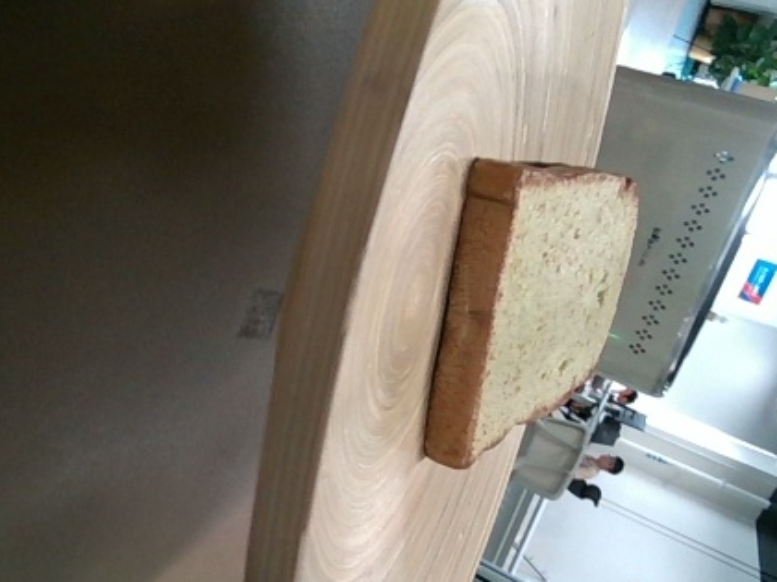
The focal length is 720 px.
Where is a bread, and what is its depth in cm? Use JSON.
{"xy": [544, 241], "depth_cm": 20.9}
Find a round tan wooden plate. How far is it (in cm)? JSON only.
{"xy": [487, 52], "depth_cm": 16.3}
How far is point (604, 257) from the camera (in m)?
0.261
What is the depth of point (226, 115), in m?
0.242
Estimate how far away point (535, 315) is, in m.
0.219
